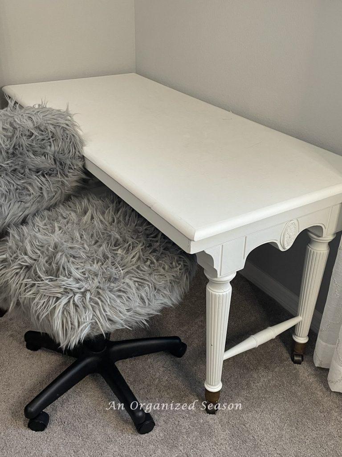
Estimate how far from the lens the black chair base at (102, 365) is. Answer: 240.7cm
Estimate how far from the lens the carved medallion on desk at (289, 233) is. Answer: 210.3cm
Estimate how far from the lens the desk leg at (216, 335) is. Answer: 217.3cm
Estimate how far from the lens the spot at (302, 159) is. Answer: 229.8cm
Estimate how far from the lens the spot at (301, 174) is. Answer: 218.1cm
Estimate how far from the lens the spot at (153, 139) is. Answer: 244.3cm
